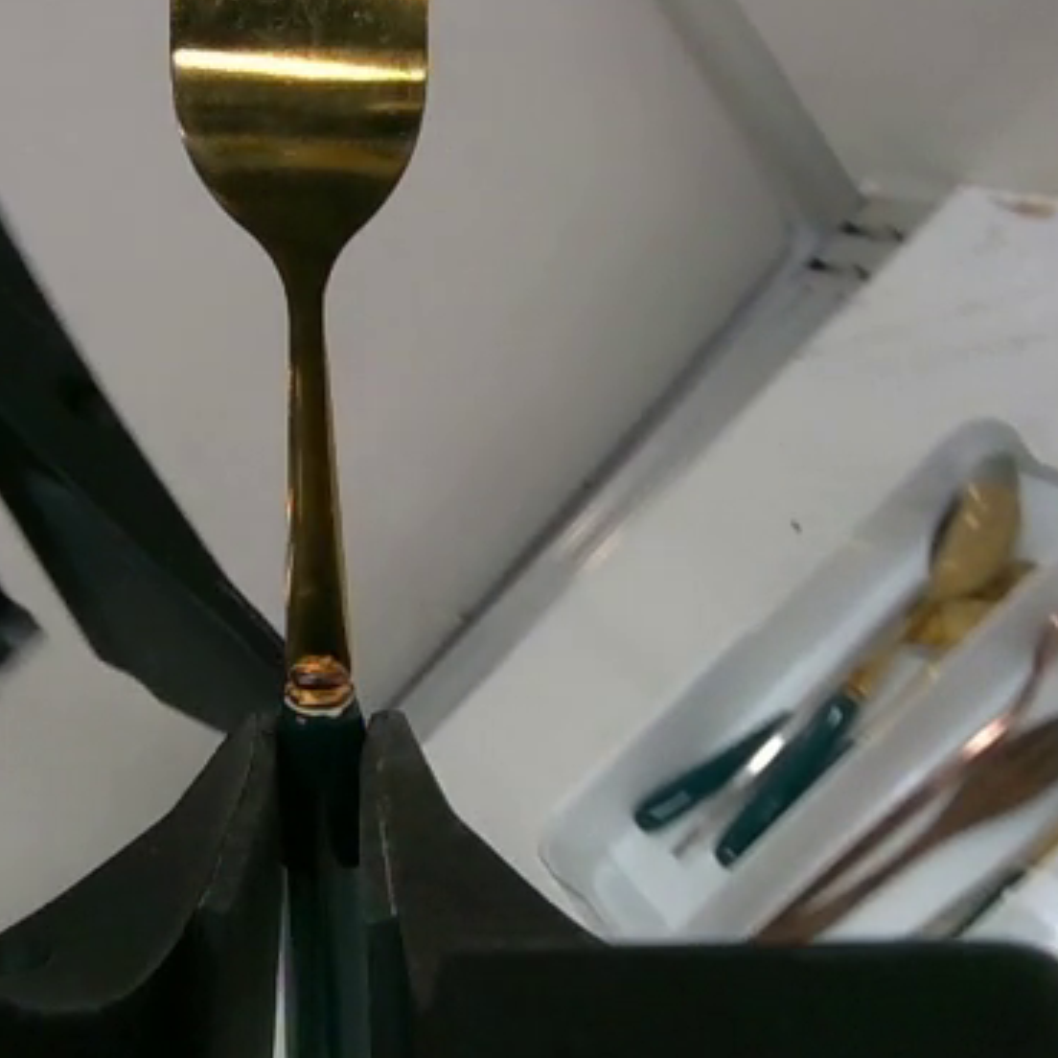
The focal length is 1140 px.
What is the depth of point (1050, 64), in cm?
49.5
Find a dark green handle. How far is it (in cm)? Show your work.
Position in the image: (820, 740)
Opposite edges: (717, 855), (859, 700)
Apparent size = √((859 - 717)² + (855 - 700)²) = 210 px
Actual size ≈ 8.4 cm
Depth = focal length × actual size / apparent size = 1140 × 8.4 / 210 = 45.6 cm
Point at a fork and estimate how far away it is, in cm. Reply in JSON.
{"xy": [297, 84], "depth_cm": 12.2}
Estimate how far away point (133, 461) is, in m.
0.19
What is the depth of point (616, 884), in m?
0.49
